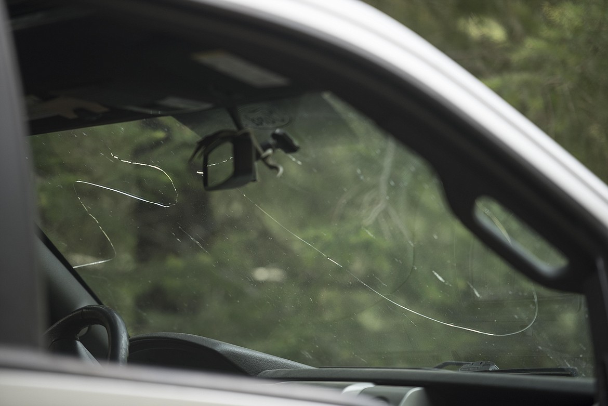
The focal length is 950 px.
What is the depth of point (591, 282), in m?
1.497
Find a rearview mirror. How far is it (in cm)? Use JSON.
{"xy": [228, 160], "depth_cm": 181.8}
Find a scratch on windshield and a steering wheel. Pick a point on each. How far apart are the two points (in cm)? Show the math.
Scratch on windshield: pixel (394, 301), depth: about 199.0 cm
Steering wheel: pixel (86, 319), depth: about 214.0 cm
Offset in the image plane: about 67.8 cm
Depth offset = 214.0 - 199.0 = 15.0 cm
Total distance = sqrt(offset in the image plane^2 + depth offset^2) = sqrt(67.8^2 + 15.0^2) = 69.4 cm
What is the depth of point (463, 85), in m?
1.475
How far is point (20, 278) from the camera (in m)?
1.311
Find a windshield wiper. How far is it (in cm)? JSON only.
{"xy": [510, 370], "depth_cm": 189.7}
